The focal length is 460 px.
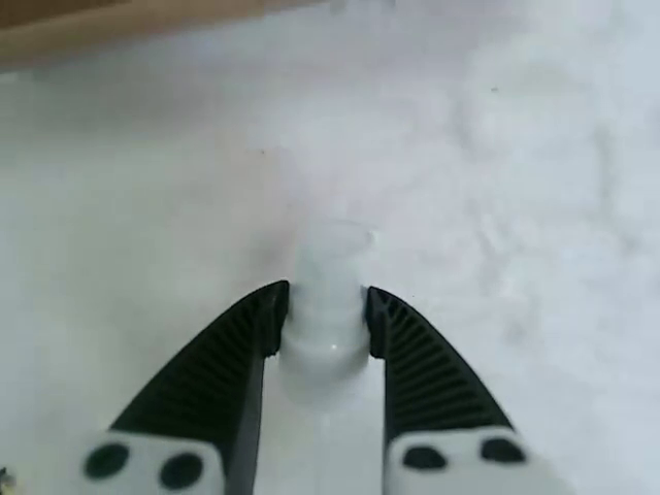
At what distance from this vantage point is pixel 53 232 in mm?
153

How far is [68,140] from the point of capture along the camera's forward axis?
0.14 metres

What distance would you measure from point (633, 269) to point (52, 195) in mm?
188

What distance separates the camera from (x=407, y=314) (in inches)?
4.75

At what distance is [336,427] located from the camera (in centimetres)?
18.2

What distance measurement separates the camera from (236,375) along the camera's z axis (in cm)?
9.5

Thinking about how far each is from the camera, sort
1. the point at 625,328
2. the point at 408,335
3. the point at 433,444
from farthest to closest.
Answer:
1. the point at 625,328
2. the point at 408,335
3. the point at 433,444

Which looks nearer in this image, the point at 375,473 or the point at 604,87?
the point at 604,87

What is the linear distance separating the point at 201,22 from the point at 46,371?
138 millimetres

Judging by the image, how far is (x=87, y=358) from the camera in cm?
17.1

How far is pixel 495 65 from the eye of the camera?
0.13 meters

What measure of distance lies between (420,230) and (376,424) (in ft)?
0.27

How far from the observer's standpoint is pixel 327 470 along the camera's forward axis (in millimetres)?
191

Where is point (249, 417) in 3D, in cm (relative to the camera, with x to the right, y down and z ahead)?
(-1.7, 3.3, 9.1)

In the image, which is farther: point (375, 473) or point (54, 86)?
point (375, 473)

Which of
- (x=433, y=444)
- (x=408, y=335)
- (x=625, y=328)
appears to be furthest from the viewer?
(x=625, y=328)

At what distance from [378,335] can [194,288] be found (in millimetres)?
71

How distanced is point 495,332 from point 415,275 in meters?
0.04

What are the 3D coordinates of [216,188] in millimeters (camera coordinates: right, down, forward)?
(-38, -19, 145)

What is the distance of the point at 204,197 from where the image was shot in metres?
0.15

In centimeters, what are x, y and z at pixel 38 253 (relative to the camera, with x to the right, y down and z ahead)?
(-10.0, 0.2, 15.6)

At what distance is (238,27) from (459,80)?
63 millimetres

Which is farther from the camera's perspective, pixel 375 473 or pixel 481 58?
pixel 375 473
